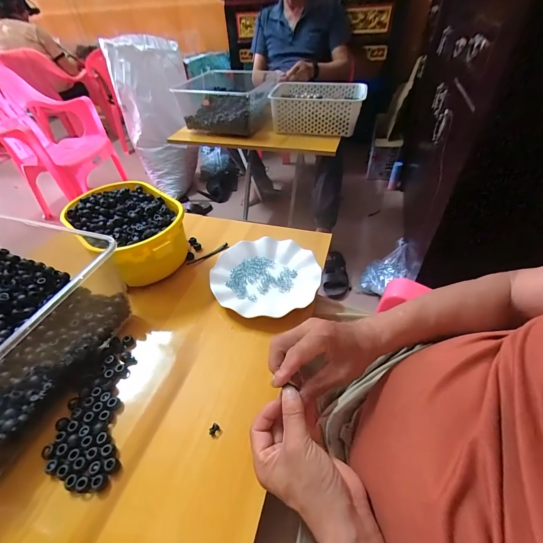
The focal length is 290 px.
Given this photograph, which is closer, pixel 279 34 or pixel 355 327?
pixel 355 327

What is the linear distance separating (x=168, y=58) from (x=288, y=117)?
86.5 centimetres

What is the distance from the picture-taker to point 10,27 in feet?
5.950

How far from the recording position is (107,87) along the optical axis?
2.078 m

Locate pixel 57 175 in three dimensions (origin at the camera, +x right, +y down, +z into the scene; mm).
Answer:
(-1039, -464, 1410)

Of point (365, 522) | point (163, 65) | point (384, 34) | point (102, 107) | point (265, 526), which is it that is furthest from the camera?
point (102, 107)

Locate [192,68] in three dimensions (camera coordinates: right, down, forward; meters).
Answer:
(-0.449, -1.147, 1.669)

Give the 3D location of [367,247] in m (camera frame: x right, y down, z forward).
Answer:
(0.499, -0.125, 1.534)

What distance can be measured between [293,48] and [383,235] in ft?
3.455

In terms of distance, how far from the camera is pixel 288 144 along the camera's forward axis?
960 millimetres

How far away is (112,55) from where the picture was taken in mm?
1356

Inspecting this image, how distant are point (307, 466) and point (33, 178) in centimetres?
194.4

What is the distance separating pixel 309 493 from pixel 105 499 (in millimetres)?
219

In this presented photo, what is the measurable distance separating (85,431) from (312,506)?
27.2 cm

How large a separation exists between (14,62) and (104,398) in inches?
98.16

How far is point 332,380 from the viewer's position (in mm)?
320

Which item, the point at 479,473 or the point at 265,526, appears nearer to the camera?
the point at 479,473

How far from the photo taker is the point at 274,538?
0.303 m

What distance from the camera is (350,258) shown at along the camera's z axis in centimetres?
152.7

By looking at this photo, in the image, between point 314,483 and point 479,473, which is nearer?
point 479,473

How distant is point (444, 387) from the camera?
0.937 ft

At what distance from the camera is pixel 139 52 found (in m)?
1.310

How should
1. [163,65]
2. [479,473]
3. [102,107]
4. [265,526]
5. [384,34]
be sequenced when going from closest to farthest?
[479,473] < [265,526] < [163,65] < [384,34] < [102,107]
